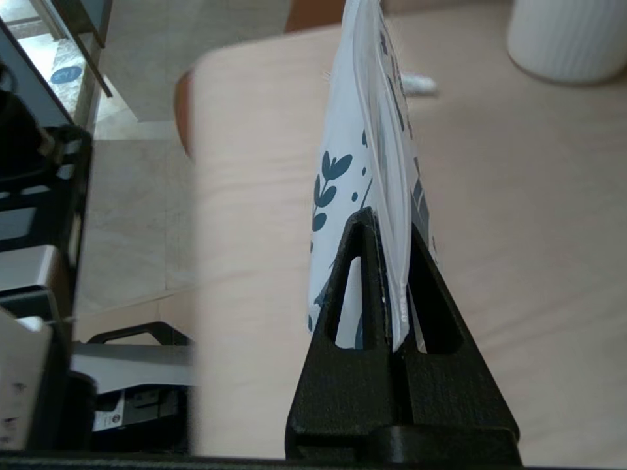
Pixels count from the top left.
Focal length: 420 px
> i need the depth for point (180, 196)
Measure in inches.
Point (180, 196) has a depth from the camera of 57.4 in.
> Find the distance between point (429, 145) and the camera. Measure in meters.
From where the picture was taken, point (429, 145) is about 0.279 m away.
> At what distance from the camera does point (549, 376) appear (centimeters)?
Point (549, 376) has a depth from the camera of 18.1 cm.
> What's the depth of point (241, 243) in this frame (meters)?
Point (241, 243) is at a depth of 0.251 m.
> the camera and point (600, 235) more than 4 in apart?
Yes
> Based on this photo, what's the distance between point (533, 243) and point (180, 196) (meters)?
The distance from point (533, 243) to point (180, 196) is 1.364 m.
